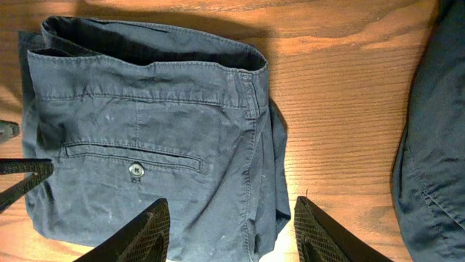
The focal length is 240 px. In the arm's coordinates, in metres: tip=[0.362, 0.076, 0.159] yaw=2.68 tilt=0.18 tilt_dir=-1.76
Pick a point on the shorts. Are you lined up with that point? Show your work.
Shorts: at (146, 146)
Going straight down, the gripper lands at: (238, 132)
Offset right in the picture ≈ -0.090 m
Offset up in the picture ≈ -0.017 m
Picture right, in the arm's axes = (cos(yaw), sin(yaw)) = (cos(2.68), sin(2.68)) = (-0.895, 0.445)
Picture up, in the arm's axes = (-sin(yaw), cos(yaw)) = (-0.445, -0.895)
Move = offset right · picture right + offset up · picture up = -0.090 · (-0.895, 0.445) + (-0.017) · (-0.445, -0.895) = (0.088, -0.025) m
New position = tip + move = (0.362, 0.076) + (0.088, -0.025) = (0.450, 0.051) m
Distance to move = √(0.088² + (-0.025)²) = 0.091 m
Lined up (within 0.02 m)? 0.091 ≥ 0.02, so no
